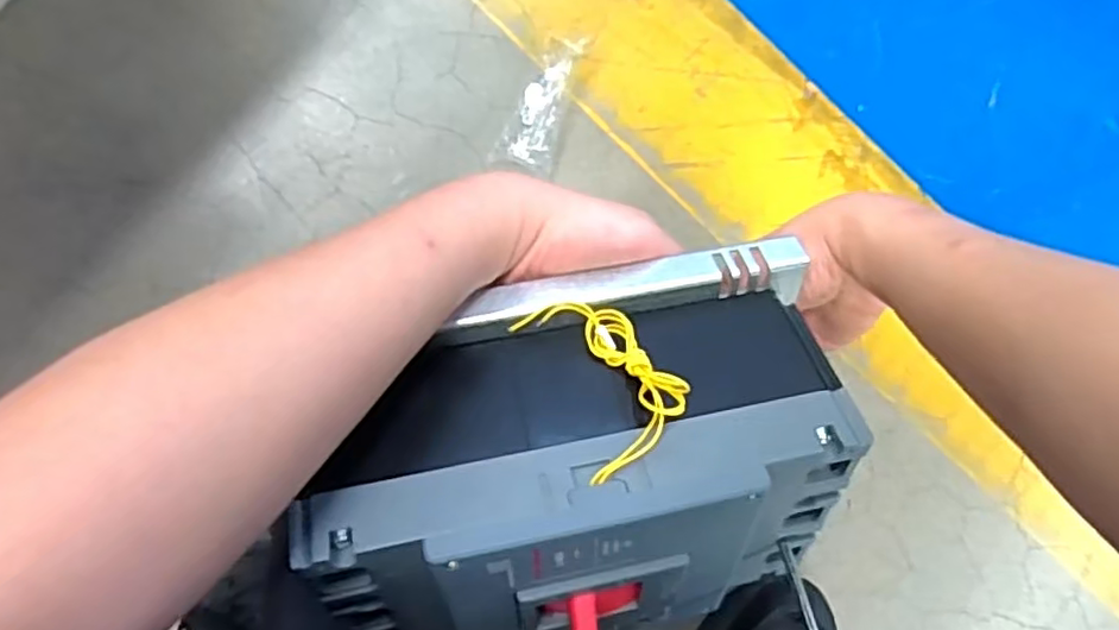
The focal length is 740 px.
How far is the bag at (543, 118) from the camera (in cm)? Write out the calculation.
Edge pixels: (554, 39), (521, 172)
Actual span ≈ 10.6 cm
Span in pixels = √((554 - 521)² + (172 - 39)²) = 137 px
Distance = focal length · actual span / span in pixels = 740 · 10.6 / 137 = 57.3 cm
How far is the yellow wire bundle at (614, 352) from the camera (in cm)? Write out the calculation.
Edge pixels: (550, 305), (633, 462)
Actual span ≈ 8.3 cm
Span in pixels = √((633 - 550)² + (462 - 305)²) = 178 px
Distance = focal length · actual span / span in pixels = 740 · 8.3 / 178 = 34.5 cm
